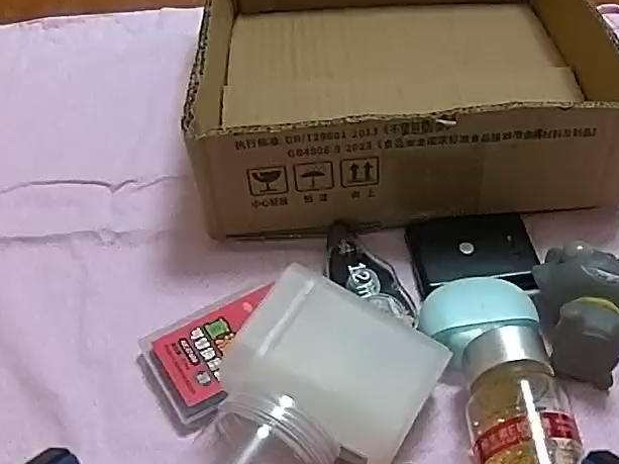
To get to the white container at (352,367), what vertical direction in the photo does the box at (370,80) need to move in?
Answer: Down.
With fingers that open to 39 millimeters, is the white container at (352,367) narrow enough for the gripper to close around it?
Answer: Nope.
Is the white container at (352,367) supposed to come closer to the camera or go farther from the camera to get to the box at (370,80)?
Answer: Farther.
